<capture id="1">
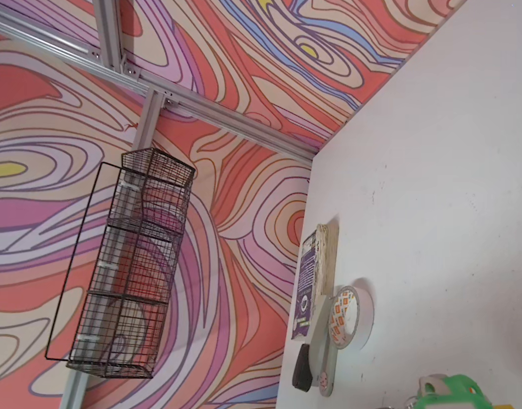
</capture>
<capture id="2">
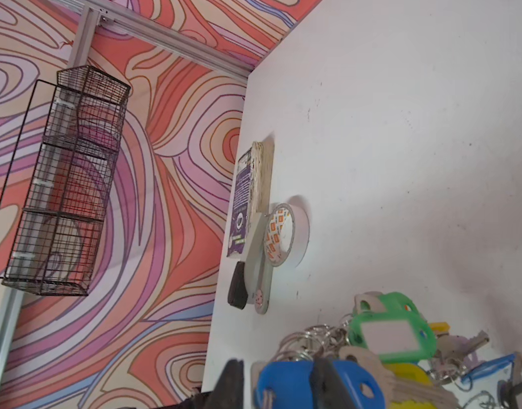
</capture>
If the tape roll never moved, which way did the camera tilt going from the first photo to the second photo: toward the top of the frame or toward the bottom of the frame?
Toward the bottom of the frame

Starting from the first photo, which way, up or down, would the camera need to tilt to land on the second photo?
Down

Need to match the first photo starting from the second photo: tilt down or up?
Up

